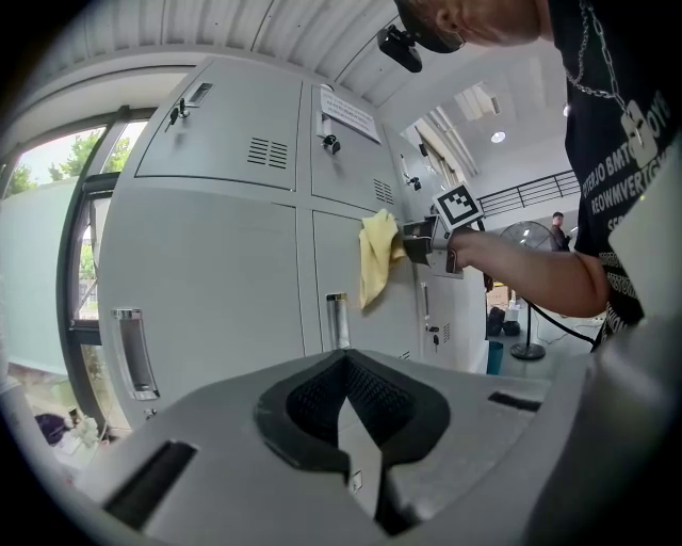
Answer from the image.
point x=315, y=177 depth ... 28.3 cm
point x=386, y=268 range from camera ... 30.8 cm
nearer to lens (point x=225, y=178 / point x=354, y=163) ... Point x=225, y=178
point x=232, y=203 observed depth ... 19.5 cm
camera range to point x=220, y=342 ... 16.1 cm
